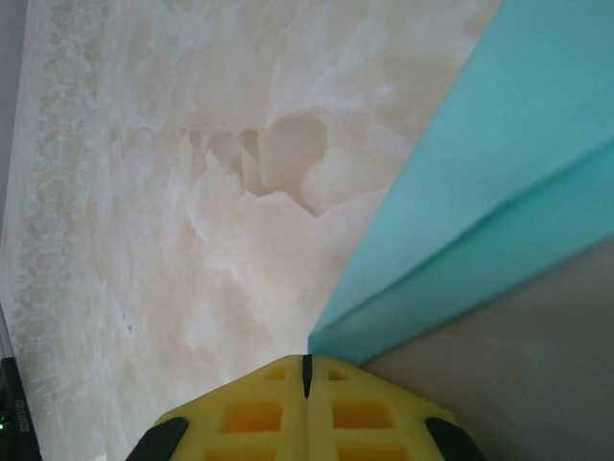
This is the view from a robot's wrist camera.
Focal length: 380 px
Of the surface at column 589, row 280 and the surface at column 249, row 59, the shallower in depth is the surface at column 589, row 280.
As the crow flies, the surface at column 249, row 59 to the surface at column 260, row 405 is 11 cm.
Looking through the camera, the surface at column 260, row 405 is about 7 cm away.
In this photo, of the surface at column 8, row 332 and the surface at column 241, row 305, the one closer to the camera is the surface at column 241, row 305.
